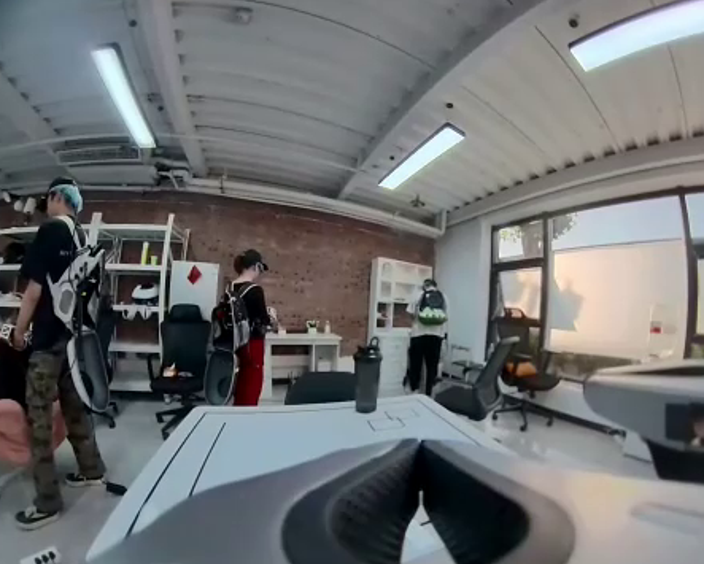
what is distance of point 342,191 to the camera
3.30 m
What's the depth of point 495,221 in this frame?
3.14 m
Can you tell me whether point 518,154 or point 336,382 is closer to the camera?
point 336,382
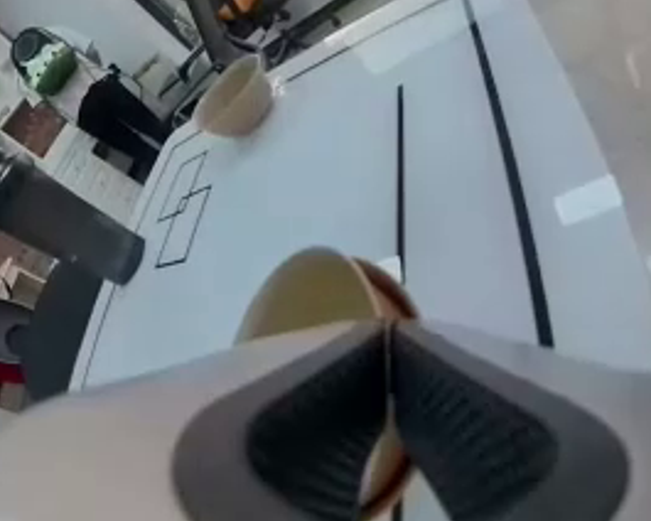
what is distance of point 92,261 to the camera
0.42 m
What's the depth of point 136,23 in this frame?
2.41 m
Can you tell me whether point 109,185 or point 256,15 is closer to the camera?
point 256,15
